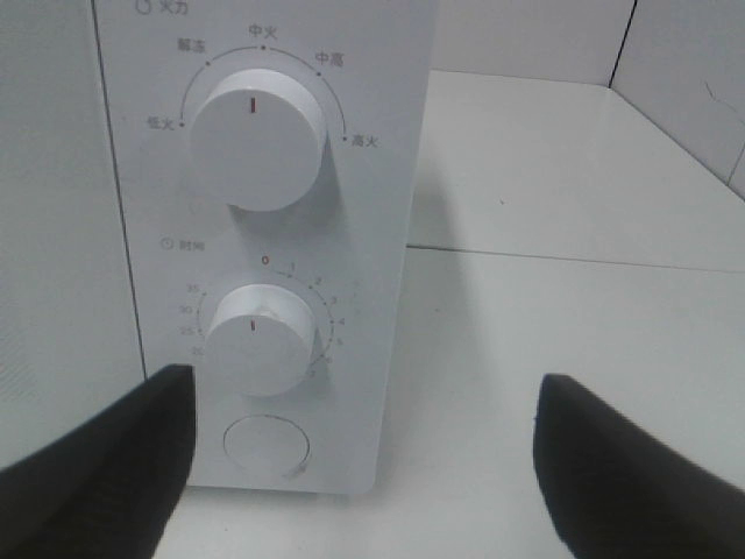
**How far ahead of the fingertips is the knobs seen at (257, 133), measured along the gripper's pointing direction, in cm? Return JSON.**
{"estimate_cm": 6.0}

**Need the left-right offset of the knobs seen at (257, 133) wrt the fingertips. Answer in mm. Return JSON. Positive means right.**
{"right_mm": -30}

